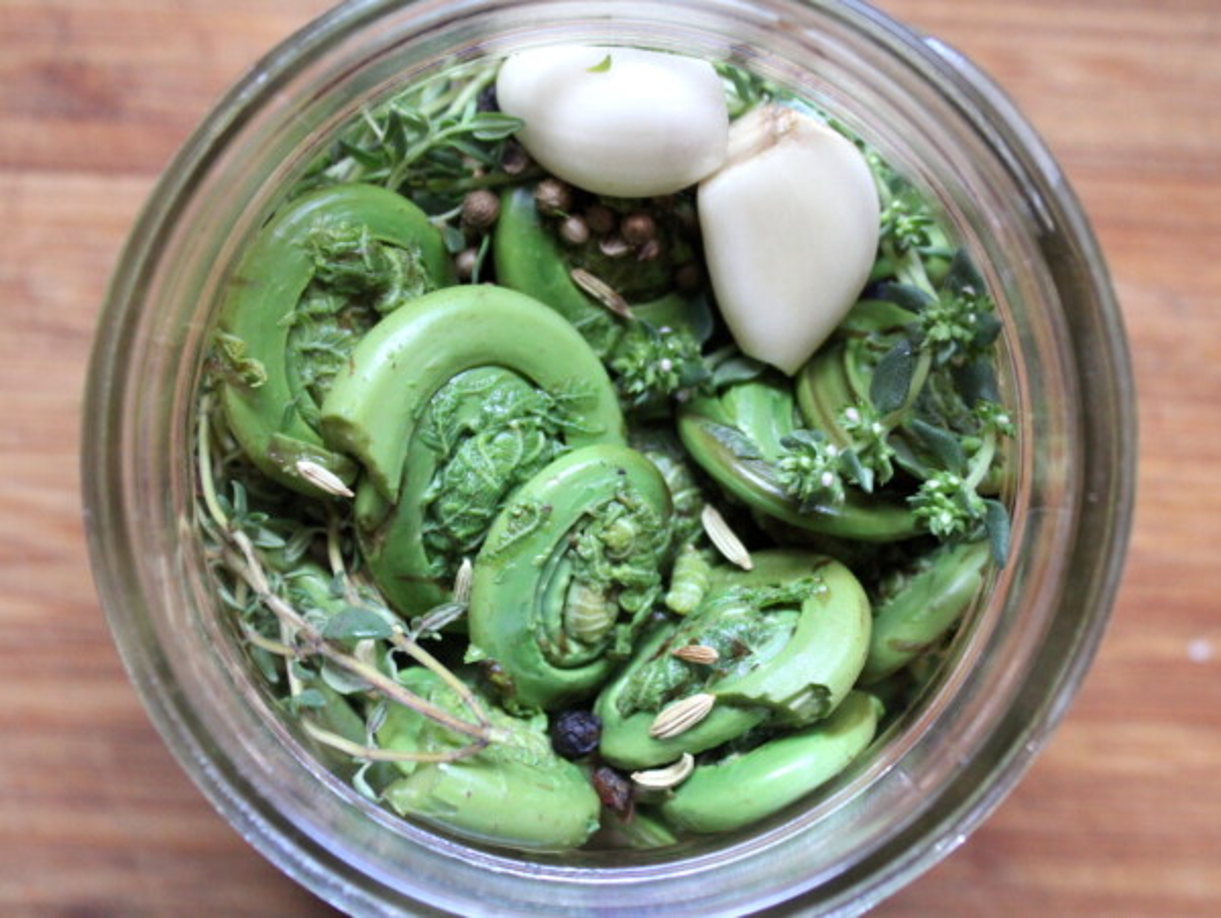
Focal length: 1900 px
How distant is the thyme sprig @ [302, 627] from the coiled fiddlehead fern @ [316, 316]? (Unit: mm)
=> 28 millimetres
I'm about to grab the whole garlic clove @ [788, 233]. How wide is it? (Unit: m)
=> 0.016 metres
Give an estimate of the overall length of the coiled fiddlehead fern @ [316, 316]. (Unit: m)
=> 0.027 metres
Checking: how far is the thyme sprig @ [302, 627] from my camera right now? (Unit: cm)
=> 16.7 centimetres
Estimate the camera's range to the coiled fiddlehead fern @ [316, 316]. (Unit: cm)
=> 17.2 centimetres
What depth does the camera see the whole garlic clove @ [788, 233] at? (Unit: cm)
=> 17.6 centimetres
